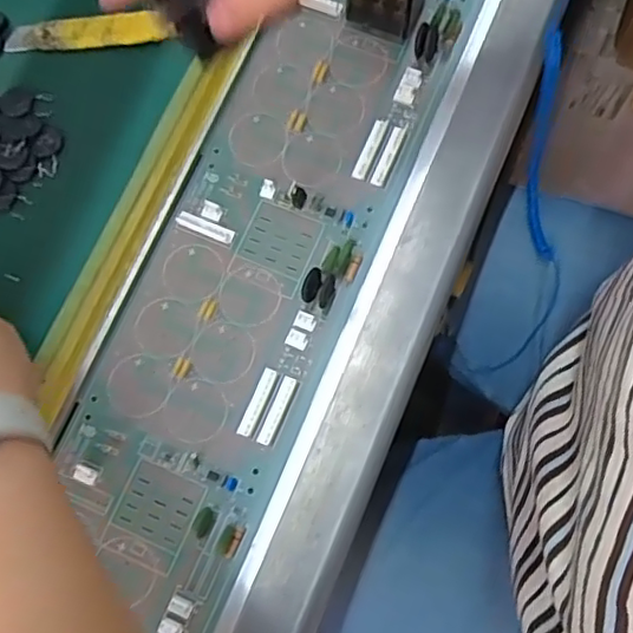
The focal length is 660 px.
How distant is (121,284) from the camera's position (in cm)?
39.0

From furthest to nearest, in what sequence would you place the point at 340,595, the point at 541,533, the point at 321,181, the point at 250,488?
the point at 340,595 → the point at 321,181 → the point at 250,488 → the point at 541,533

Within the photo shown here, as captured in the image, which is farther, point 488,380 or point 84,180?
point 488,380

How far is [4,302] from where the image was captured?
38.7 cm

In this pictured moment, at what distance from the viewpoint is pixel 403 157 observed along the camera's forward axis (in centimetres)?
39.3

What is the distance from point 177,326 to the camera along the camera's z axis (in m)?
0.385

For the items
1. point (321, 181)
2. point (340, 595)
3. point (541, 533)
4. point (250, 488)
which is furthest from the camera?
point (340, 595)

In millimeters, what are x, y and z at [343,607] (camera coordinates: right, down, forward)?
(20, 224, 501)

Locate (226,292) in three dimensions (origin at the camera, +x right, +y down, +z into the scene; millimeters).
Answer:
(-53, -14, 387)

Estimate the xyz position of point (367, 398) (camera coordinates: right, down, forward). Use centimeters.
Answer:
(2.8, 4.5, 35.5)

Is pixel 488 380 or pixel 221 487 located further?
pixel 488 380

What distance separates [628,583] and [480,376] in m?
0.334

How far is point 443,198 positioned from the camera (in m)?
0.386

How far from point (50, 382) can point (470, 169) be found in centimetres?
27.2

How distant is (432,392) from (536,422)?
363 millimetres

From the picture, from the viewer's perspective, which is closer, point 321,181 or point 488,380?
point 321,181

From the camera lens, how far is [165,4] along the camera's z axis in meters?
0.304

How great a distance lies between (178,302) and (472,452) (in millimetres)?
283

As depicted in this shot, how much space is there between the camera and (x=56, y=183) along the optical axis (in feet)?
1.323

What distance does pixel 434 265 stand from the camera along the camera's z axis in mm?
376

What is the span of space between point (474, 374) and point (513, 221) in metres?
0.134

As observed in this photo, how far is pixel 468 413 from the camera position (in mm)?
747

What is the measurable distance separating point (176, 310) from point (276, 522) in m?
0.134
